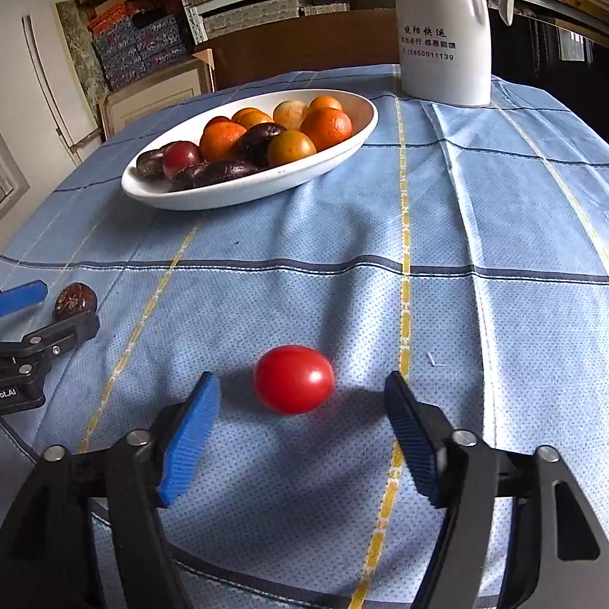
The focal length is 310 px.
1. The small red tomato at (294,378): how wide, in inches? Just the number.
1.2
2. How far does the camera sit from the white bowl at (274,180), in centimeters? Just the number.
19.3
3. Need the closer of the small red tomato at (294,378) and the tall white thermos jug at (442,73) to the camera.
small red tomato
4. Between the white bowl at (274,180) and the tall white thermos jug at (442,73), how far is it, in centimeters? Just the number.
31.4
